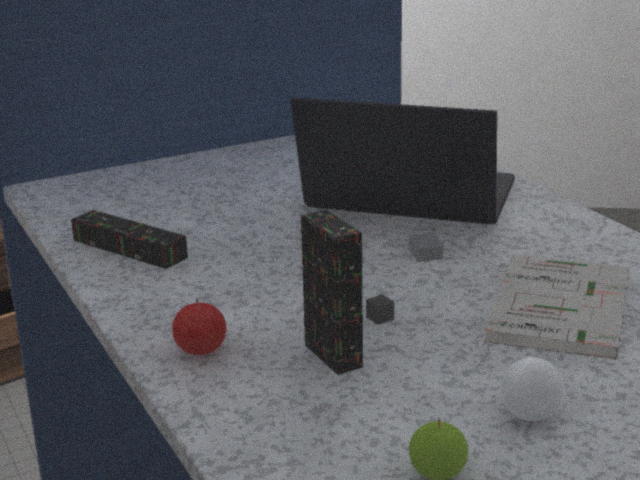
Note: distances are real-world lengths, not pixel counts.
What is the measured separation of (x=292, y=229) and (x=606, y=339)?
57.5 centimetres

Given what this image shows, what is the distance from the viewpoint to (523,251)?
1586 mm

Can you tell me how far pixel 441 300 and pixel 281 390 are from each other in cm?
31.1

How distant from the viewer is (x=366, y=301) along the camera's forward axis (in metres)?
1.39

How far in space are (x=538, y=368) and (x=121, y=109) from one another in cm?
108.9

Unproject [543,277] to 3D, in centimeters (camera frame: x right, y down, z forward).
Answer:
(31.2, 5.2, 146.1)

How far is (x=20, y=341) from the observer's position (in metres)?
2.03

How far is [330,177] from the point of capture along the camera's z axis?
5.646 ft

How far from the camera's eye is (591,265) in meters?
1.49

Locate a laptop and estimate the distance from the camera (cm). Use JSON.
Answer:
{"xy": [400, 159], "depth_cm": 165.8}

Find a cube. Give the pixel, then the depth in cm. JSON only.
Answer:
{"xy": [380, 309], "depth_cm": 137.4}

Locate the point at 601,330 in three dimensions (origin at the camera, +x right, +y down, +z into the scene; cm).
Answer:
(35.4, 11.4, 131.6)

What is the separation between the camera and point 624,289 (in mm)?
1421

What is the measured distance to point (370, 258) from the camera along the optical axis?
157.5cm

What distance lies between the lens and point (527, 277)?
4.797ft

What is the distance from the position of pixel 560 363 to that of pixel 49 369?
1.15 meters

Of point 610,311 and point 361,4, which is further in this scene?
point 361,4

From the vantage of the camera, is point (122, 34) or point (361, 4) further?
point (361, 4)

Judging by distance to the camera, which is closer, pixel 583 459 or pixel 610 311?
pixel 583 459
